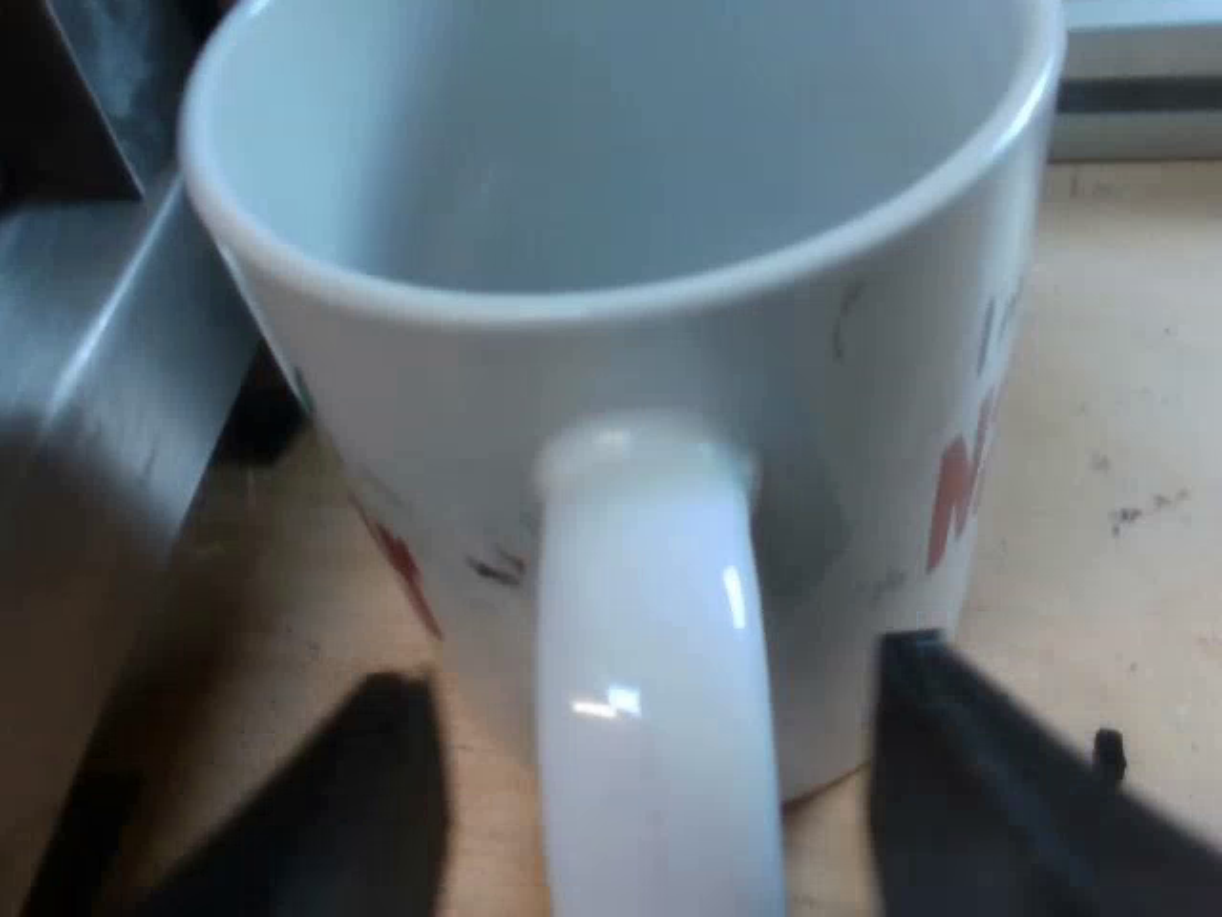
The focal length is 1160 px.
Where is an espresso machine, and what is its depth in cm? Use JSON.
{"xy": [105, 383], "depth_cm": 15.9}
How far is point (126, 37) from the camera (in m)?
0.168
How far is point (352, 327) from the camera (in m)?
0.090
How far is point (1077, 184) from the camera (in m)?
0.233
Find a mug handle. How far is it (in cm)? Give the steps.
Pixel: (650, 650)
Edge pixels: (535, 679), (767, 661)
Span in pixels = √((767 − 535)² + (679 − 661)²) = 233 px
True span ≈ 1.7 cm
Distance = focal length × true span ÷ span in pixels = 1160 × 1.7 ÷ 233 = 8.5 cm
